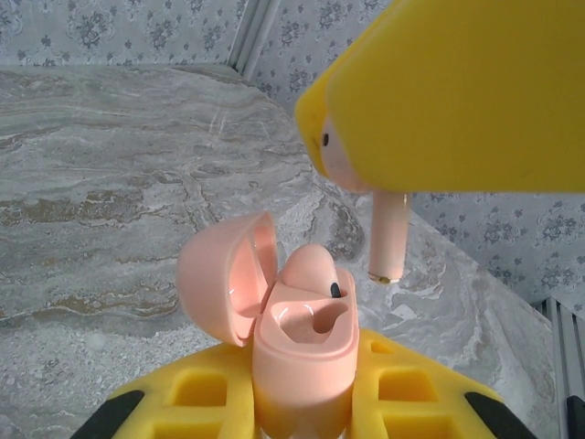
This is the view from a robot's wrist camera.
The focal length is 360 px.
The distance separating the point at column 163, row 15 and the pink charging case at column 301, row 353 is roughly 0.628 metres.
Comparing how far the point at column 26, row 266 and the pink charging case at column 301, row 353 are from the camera, the farther is the point at column 26, row 266.
Checking the point at column 163, row 15 against the point at column 488, row 258, the farther from the camera turns out to be the point at column 488, row 258.
In this image, the depth of the point at column 163, row 312 is roughly 0.278 metres.
The point at column 306, row 304 lies at a distance from the point at column 26, row 266 of about 0.268 metres.
The distance from the camera to the point at column 32, row 336 is 0.227 metres.
Of the point at column 228, row 79 and the point at column 306, row 304, nearest the camera position is the point at column 306, row 304.
